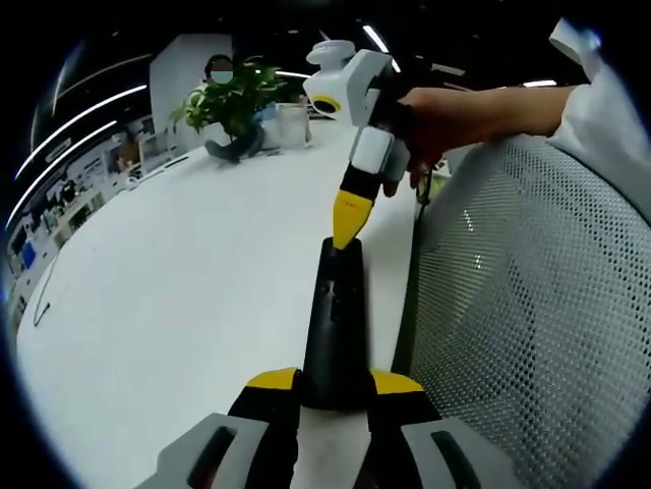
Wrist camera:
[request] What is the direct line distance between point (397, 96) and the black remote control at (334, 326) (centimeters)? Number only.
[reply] 16.1
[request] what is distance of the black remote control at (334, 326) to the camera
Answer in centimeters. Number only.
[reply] 12.8
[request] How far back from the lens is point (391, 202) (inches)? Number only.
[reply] 10.9
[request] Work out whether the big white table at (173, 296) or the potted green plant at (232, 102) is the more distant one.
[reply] potted green plant
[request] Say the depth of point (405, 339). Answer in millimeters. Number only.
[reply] 148
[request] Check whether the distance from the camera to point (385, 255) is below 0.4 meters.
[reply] Yep
